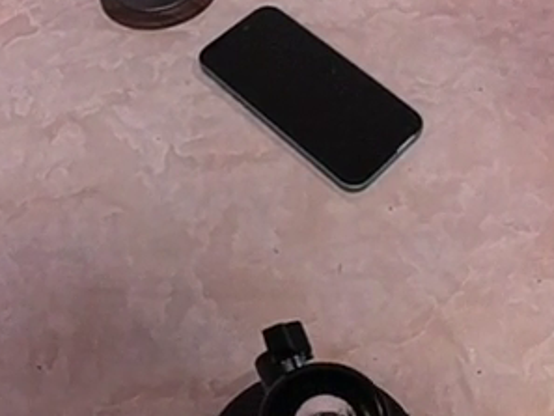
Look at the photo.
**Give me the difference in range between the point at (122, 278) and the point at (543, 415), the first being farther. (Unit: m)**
It's 0.049 meters deeper.

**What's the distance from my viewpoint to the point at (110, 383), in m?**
Around 0.342 meters.

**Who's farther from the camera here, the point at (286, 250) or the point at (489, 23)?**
It would be the point at (489, 23).

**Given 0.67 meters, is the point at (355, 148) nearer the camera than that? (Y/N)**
Y

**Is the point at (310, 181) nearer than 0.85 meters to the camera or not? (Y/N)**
Y

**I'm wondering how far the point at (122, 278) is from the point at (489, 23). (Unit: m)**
Best guess: 0.309 meters.

